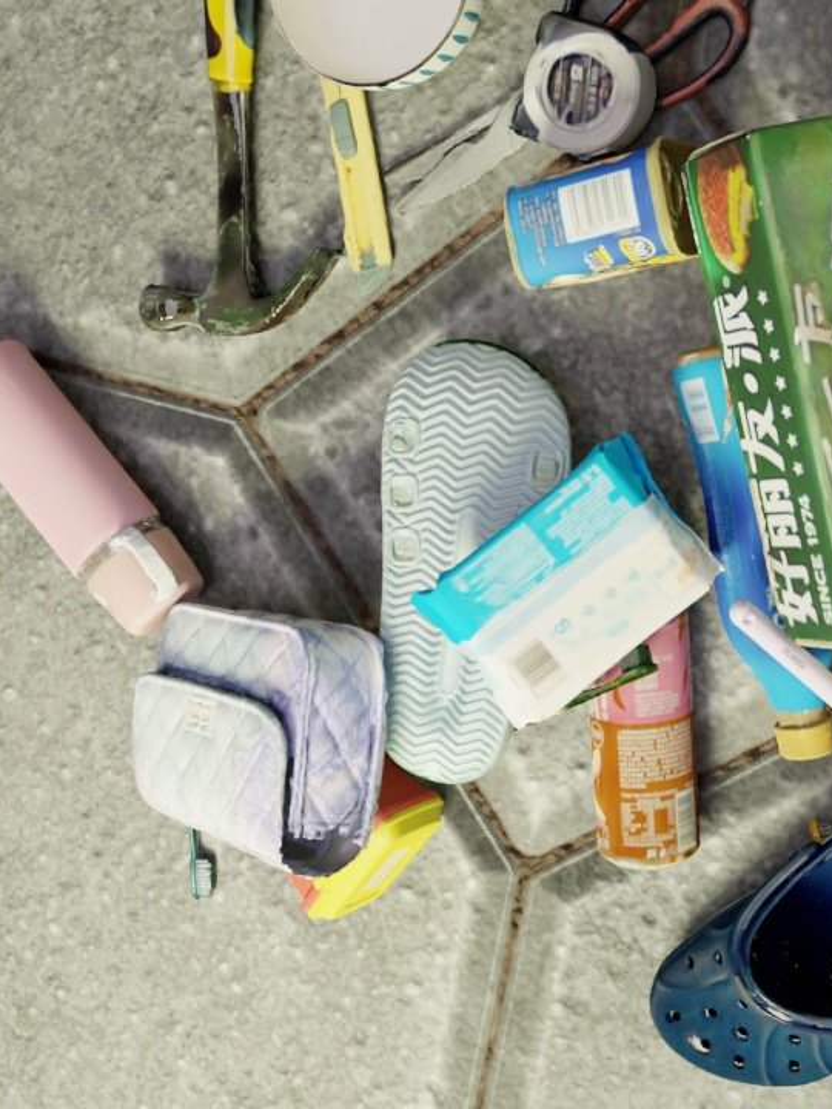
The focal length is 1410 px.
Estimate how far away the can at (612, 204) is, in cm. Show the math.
Edge pixels: (506, 239), (684, 196)
Actual span ≈ 9.2 cm
Apparent span = √((684 - 506)² + (239 - 196)²) = 183 px
Depth = focal length × actual span / apparent span = 1410 × 9.2 / 183 = 70.9 cm
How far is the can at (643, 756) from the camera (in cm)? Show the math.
Edge pixels: (654, 632), (666, 866)
Actual span ≈ 12.9 cm
Apparent span = √((666 - 654)² + (866 - 632)²) = 234 px
Depth = focal length × actual span / apparent span = 1410 × 12.9 / 234 = 77.7 cm
